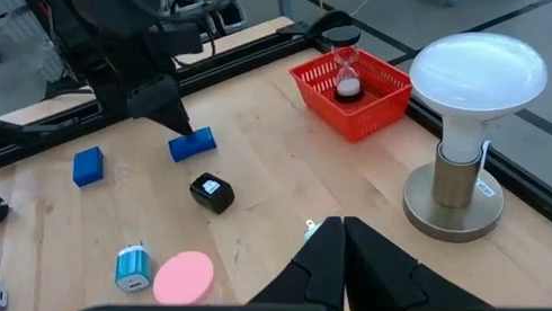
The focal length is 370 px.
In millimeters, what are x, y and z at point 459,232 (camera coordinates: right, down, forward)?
(171, 72, 325)

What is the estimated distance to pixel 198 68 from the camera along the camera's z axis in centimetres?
68.8

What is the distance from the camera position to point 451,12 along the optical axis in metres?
2.540

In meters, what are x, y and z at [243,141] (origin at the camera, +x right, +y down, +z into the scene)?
(-0.044, -0.019, 0.525)

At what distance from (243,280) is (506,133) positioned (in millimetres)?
1615

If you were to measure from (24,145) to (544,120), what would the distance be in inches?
74.18

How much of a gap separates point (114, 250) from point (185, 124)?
0.565ft

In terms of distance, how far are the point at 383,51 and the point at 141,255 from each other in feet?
7.369

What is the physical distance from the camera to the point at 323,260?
0.239ft

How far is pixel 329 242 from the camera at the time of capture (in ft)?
0.271

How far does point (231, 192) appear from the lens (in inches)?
16.99

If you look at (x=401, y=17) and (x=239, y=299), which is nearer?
(x=239, y=299)

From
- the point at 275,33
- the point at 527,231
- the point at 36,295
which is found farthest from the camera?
the point at 275,33

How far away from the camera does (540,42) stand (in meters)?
2.043

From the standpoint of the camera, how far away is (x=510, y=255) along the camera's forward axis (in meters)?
0.312

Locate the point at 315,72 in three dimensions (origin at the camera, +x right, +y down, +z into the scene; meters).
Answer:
(0.061, -0.124, 0.549)

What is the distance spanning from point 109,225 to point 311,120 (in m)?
0.296

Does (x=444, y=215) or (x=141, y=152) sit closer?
(x=444, y=215)

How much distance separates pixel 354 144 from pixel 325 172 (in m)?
0.061

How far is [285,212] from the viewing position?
411 mm

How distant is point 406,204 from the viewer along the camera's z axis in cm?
36.5

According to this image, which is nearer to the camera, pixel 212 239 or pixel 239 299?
pixel 239 299

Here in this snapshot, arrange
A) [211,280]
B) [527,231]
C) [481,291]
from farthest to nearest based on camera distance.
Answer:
[527,231]
[481,291]
[211,280]
